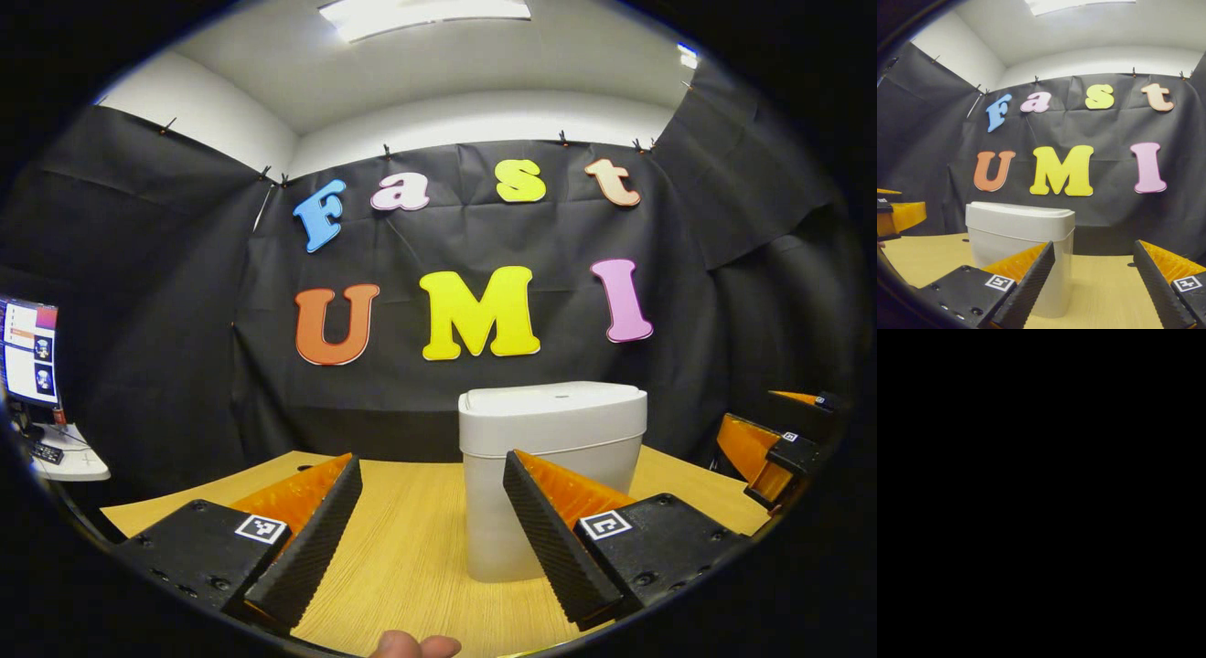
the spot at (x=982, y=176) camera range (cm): 109.4
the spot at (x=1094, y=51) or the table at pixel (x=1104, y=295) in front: table at pixel (x=1104, y=295)
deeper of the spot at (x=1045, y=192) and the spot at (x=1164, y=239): spot at (x=1045, y=192)
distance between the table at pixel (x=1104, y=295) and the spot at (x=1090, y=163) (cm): 69.5
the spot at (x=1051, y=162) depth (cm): 93.0
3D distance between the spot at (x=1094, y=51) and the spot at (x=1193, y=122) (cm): 228.7
